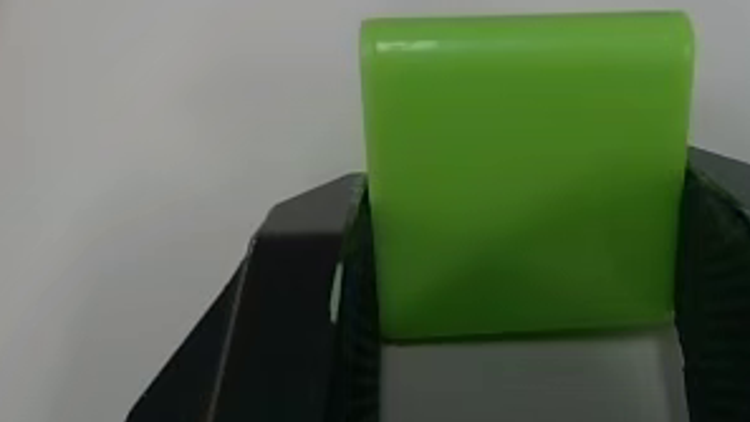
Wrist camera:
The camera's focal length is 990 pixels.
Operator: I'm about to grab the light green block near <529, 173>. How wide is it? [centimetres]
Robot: 2.8 cm
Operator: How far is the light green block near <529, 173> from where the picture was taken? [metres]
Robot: 0.087 m
